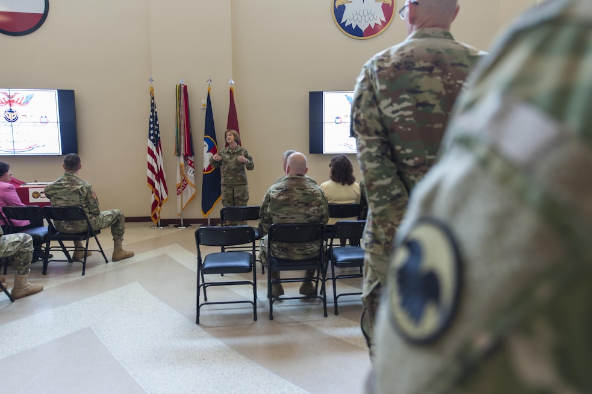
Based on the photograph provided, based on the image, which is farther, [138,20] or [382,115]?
[138,20]

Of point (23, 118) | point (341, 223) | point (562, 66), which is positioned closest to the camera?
point (562, 66)

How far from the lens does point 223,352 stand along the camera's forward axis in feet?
8.39

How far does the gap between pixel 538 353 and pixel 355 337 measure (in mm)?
2624

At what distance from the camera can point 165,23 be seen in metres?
6.39

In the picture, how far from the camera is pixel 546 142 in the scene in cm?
29

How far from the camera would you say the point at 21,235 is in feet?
11.8

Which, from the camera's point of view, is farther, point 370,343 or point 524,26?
point 370,343

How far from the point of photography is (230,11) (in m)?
6.49

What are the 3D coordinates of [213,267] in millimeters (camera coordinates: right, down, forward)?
(-636, 547, 2988)

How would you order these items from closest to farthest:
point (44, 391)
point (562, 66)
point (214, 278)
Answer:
1. point (562, 66)
2. point (44, 391)
3. point (214, 278)

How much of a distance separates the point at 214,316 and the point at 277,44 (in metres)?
5.11

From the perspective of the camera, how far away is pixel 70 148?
6.34 m

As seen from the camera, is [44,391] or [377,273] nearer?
[377,273]

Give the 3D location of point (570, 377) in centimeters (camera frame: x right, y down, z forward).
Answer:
(22, 14, 30)

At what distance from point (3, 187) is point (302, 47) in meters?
4.84

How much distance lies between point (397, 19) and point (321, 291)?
5313mm

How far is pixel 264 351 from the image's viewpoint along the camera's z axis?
8.44 feet

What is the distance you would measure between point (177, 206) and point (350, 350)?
15.8ft

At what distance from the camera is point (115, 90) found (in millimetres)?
6551

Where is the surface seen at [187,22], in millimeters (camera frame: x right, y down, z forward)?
(-1804, -2904, 6411)

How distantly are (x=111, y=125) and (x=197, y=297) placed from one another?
4747 millimetres

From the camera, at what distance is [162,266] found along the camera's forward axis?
4.41 metres
